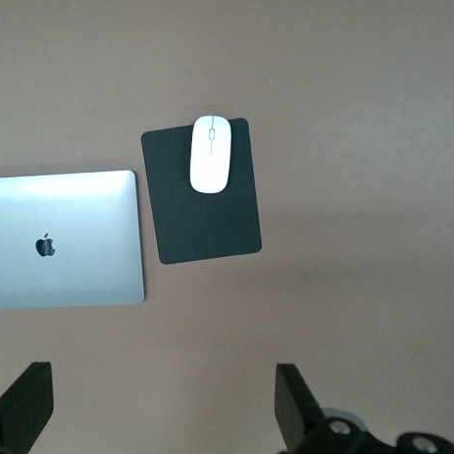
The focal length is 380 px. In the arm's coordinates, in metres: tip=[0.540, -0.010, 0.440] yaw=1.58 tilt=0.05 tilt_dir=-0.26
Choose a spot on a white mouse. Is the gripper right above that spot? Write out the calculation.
White mouse: at (211, 139)
Spot straight below the gripper: (184, 241)
Error right in the image ~ 0.042 m
Error up in the image ~ 0.154 m
Image right, in the arm's axes = (cos(yaw), sin(yaw)) = (cos(1.58), sin(1.58)) = (-0.009, 1.000)
Image up, in the arm's axes = (-sin(yaw), cos(yaw)) = (-1.000, -0.009)
Move = error right * image right + error up * image up = 0.042 * (-0.009, 1.000) + 0.154 * (-1.000, -0.009) = (-0.154, 0.041) m
Goal = tip + move = (0.540, -0.010) + (-0.154, 0.041) = (0.386, 0.031) m
Length of the move = sqrt((-0.154)**2 + 0.041**2) = 0.159 m
Lined up (within 0.02 m)? 0.159 >= 0.02, so no
